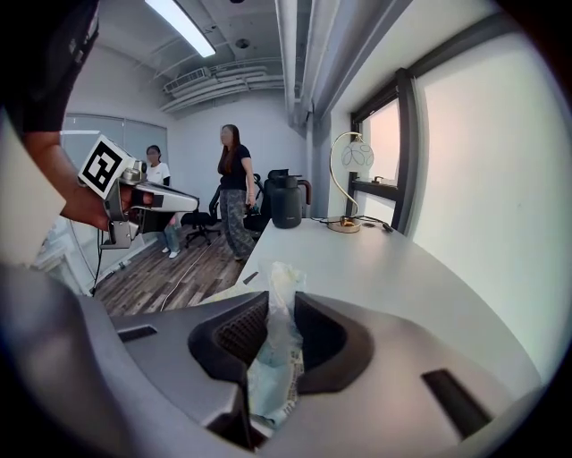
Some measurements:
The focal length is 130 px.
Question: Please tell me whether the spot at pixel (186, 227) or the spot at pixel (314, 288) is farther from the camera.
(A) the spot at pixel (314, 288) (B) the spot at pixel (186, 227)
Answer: B

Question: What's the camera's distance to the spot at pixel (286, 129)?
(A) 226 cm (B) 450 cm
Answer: A

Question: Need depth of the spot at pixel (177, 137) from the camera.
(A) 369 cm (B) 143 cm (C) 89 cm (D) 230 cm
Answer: D

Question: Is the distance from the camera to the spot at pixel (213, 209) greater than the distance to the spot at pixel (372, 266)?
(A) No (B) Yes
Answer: B

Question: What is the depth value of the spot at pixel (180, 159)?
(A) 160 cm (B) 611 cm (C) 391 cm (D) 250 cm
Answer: D

